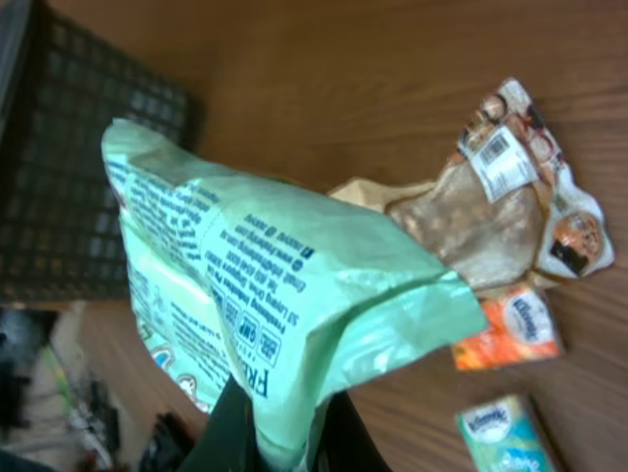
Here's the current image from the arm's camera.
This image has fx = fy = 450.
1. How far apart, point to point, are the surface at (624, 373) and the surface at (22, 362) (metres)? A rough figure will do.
3.99
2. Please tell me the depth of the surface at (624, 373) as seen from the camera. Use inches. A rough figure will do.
12
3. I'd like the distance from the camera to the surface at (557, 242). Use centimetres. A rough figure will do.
33
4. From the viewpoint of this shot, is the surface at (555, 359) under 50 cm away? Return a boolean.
true
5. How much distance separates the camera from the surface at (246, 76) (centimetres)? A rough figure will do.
66
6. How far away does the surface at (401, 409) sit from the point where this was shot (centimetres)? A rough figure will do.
40
